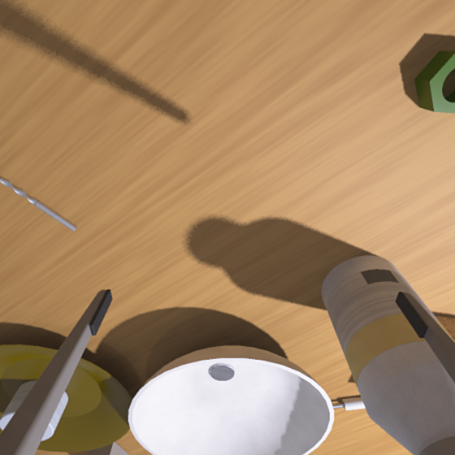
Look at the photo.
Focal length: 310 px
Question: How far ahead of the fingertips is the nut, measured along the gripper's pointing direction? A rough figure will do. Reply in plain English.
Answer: Still 3 in.

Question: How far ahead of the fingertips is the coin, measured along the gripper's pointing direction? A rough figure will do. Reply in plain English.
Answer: Still 3 in.

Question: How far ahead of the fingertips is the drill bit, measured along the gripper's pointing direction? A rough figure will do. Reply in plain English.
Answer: Still 3 in.

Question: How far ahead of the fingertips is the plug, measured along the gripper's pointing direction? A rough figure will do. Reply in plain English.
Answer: Still 3 in.

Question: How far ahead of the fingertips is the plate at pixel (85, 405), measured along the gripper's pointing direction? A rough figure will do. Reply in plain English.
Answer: Still 3 in.

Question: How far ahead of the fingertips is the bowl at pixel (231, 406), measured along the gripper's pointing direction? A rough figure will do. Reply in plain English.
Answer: Still 3 in.

